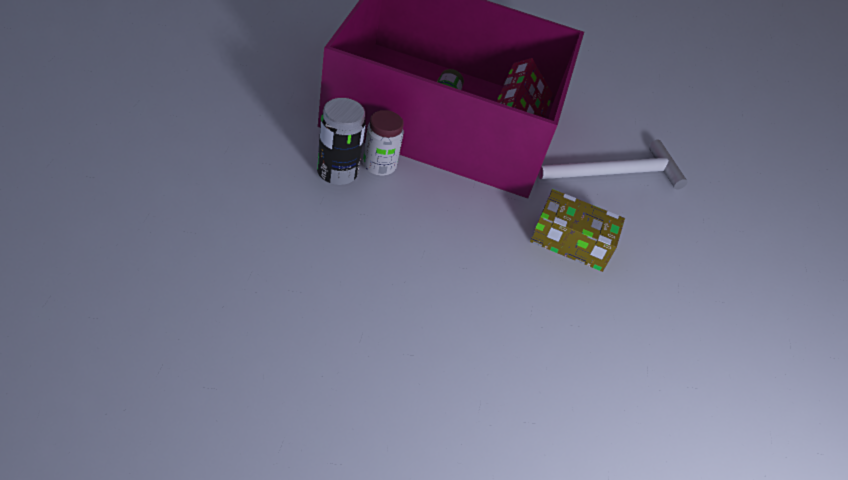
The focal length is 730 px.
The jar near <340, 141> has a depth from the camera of 116cm.
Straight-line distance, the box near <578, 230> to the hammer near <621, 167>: 25cm.
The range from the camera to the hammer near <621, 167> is 136cm.
